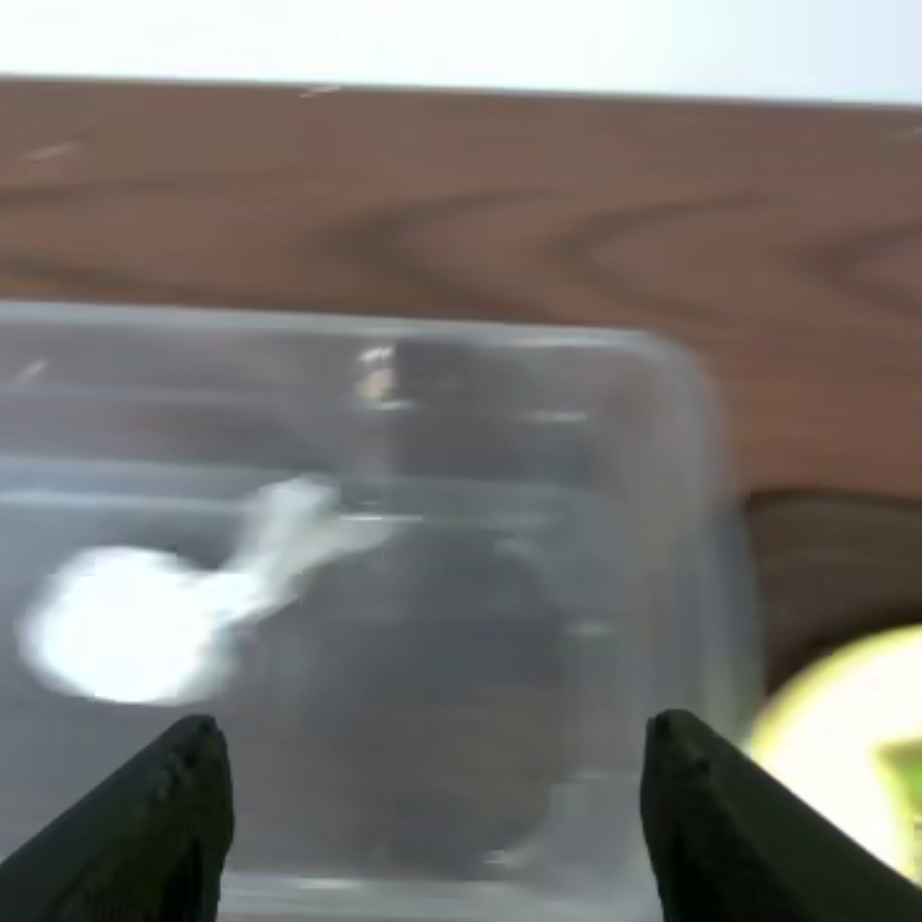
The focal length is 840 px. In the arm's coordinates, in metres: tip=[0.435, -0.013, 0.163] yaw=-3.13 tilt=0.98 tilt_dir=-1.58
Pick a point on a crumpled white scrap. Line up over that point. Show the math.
Crumpled white scrap: pixel (129, 623)
Going straight down, the gripper lands at: (403, 865)
Gap right in the picture: about -0.086 m
Gap up in the picture: about 0.065 m
Picture right, in the arm's axes = (cos(yaw), sin(yaw)) = (cos(-3.13), sin(-3.13)) = (-1.000, -0.012)
Picture up, in the arm's axes = (-sin(yaw), cos(yaw)) = (0.012, -1.000)
Move = gap right * picture right + gap up * picture up = -0.086 * (-1.000, -0.012) + 0.065 * (0.012, -1.000) = (0.087, -0.064) m
Target = tip + move = (0.435, -0.013) + (0.087, -0.064) = (0.522, -0.077) m
Distance to move = sqrt(0.087^2 + (-0.064)^2) = 0.108 m
Lined up before the move (within 0.02 m)? 0.108 >= 0.02, so no
